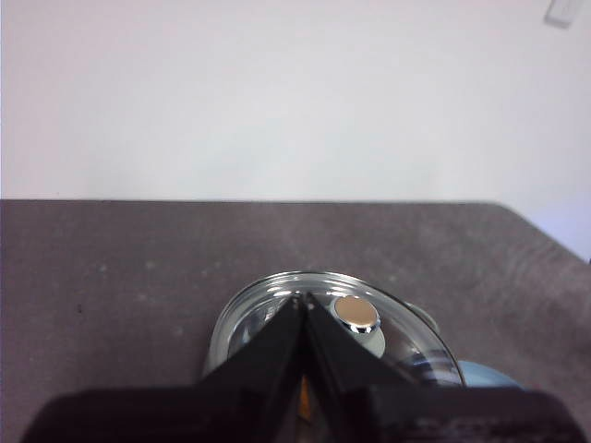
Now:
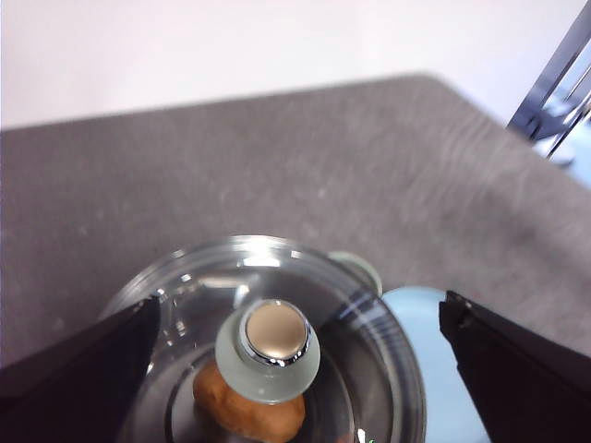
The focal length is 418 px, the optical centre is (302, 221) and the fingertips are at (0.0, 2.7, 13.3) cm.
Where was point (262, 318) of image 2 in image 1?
[347, 304]
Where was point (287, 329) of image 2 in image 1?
[364, 313]
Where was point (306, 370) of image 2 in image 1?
[376, 344]
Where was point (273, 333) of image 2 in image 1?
[353, 313]
